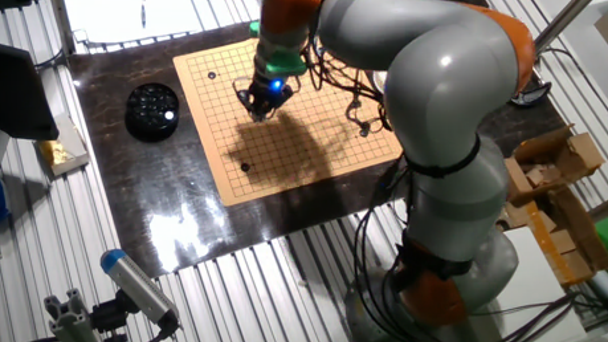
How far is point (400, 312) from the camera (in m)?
0.997
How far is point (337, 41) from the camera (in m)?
0.945
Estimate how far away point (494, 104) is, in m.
0.793
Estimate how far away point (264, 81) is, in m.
1.263
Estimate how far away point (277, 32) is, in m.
1.139
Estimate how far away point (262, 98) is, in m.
1.321
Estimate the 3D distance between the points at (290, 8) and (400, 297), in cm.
52.9
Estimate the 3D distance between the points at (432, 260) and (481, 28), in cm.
36.2
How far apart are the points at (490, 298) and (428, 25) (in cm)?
44.7
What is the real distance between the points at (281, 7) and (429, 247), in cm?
48.2
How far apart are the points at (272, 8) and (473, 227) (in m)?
0.511
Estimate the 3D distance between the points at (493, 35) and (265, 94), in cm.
60.0
